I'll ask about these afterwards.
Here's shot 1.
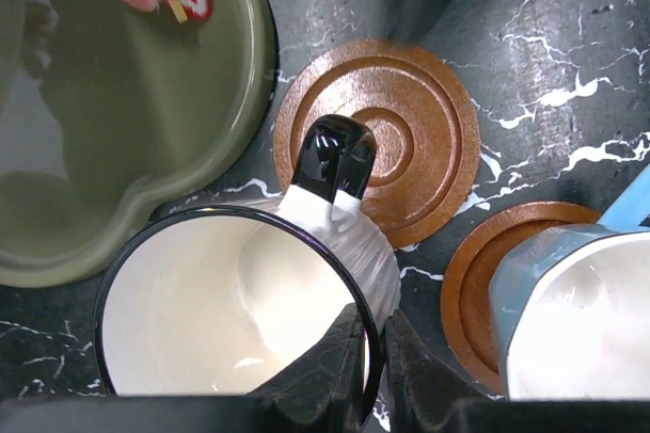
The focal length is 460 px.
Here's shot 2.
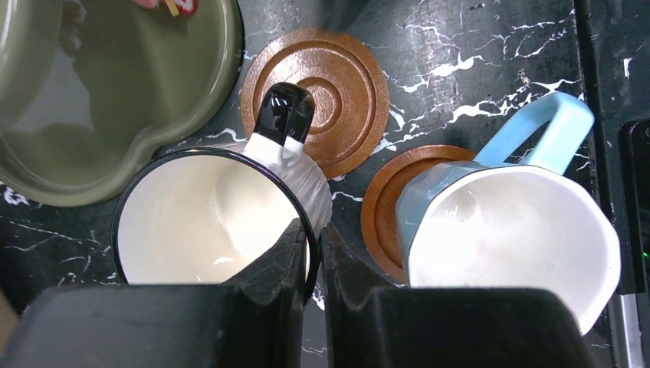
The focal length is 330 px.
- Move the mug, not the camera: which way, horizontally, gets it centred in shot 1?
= left
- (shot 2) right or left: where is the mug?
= right
